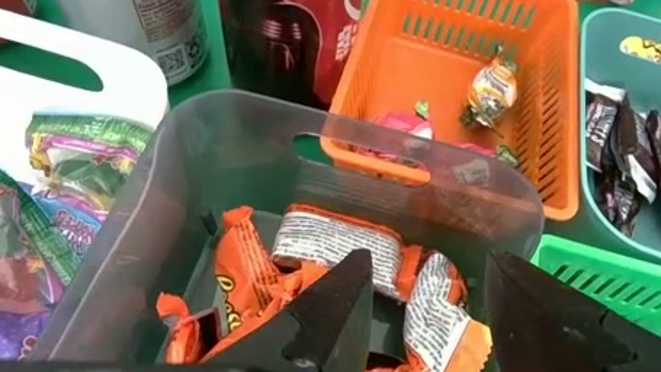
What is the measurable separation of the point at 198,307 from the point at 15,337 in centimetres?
6.6

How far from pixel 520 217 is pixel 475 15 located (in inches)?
6.49

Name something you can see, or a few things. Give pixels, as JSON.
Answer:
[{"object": "clear bin", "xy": [192, 173]}]

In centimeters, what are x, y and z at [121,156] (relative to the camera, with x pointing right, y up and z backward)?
(-9.0, 1.3, -21.2)

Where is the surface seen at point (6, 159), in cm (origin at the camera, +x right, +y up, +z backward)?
(-14.8, 1.2, -22.8)

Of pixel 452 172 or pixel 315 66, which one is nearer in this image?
pixel 452 172

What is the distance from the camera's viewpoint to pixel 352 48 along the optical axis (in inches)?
8.91

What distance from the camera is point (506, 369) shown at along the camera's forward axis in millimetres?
88

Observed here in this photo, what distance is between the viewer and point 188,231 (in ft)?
0.694

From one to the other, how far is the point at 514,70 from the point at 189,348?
0.805 ft

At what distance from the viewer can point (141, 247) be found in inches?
6.91

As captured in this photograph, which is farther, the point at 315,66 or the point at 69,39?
the point at 315,66

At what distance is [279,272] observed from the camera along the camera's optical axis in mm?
196

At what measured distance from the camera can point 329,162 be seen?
0.664 ft

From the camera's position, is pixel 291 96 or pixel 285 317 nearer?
pixel 285 317

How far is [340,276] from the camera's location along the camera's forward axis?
0.290ft

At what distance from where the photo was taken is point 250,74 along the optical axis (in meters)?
0.229

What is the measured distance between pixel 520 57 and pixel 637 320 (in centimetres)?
17.1
